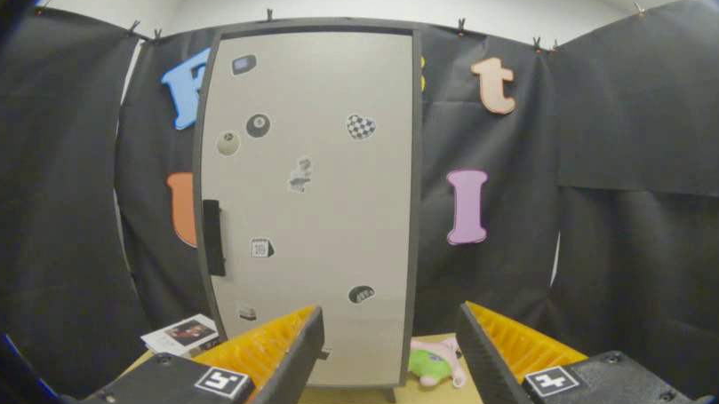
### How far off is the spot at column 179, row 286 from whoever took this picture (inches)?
~36.6 inches

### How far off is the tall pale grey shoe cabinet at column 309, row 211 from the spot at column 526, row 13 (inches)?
~59.0 inches

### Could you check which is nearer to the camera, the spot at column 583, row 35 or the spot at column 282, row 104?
The spot at column 282, row 104

